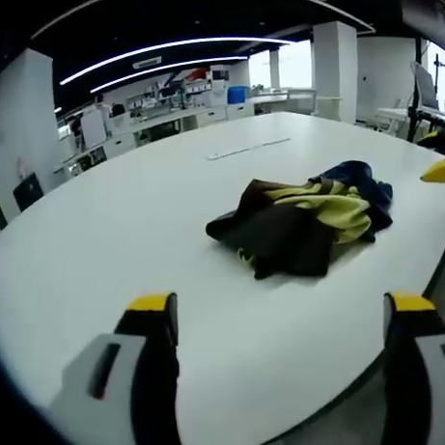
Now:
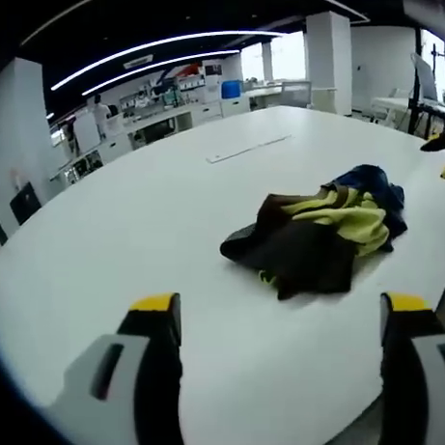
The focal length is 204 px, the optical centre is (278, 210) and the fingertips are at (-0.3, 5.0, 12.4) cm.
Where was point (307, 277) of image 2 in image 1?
[284, 258]
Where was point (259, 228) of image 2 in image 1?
[241, 210]
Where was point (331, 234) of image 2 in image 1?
[310, 218]
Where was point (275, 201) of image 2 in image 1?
[258, 186]
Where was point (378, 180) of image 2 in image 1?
[363, 175]
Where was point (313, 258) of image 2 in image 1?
[290, 239]
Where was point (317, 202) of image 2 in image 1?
[300, 190]
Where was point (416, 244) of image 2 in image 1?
[401, 238]
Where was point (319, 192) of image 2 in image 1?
[306, 184]
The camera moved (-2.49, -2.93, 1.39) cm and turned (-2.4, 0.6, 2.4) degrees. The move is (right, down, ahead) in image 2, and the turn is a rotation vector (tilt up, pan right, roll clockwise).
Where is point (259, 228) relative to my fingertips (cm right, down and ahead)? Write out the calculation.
Match in image 1: (241, 210)
Lens distortion: small
Corrected for the turn = (241, 210) rotated by (2.4, -0.6, -2.4) degrees = (239, 203)
Parallax in y = 203 − 228 = -25 px
Pixels from centre = 203 − 210 = -7 px
Depth = (focal length × move down − pixels from centre × move ahead) ÷ parallax = (204 × (-2.93) − (-7) × 1.39) ÷ (-25) = (-597.72 − (-9.73)) ÷ (-25) = -587.99 ÷ (-25) = 23.5 cm
Right of the camera = (x − centre x) × depth ÷ focal length = (259 − 278) × 23.5 ÷ 204 = -2.2 cm
Down from the camera = (y − centre y) × depth ÷ focal length = (228 − 210) × 23.5 ÷ 204 = 2.1 cm
Offset = (right, down, depth) − fingertips = (-2.2, 2.1, 23.5) − (-0.3, 5.0, 12.4) = (-1.9, -2.9, 11.1) cm
Between the fingers? no
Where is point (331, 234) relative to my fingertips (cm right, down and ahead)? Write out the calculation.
Match in image 1: (310, 218)
Lens distortion: small
Corrected for the turn = (310, 218) rotated by (2.4, -0.6, -2.4) degrees = (308, 208)
Parallax in y = 208 − 234 = -26 px
Pixels from centre = 208 − 210 = -2 px
Depth = (focal length × move down − pixels from centre × move ahead) ÷ parallax = (204 × (-2.93) − (-2) × 1.39) ÷ (-26) = (-597.72 − (-2.78)) ÷ (-26) = -594.94 ÷ (-26) = 22.9 cm
Right of the camera ≈ 6.1 cm
Down from the camera ≈ 2.7 cm
Offset = (right, down, depth) − fingertips = (6.1, 2.7, 22.9) − (-0.3, 5.0, 12.4) = (6.4, -2.3, 10.5) cm
Between the fingers? no
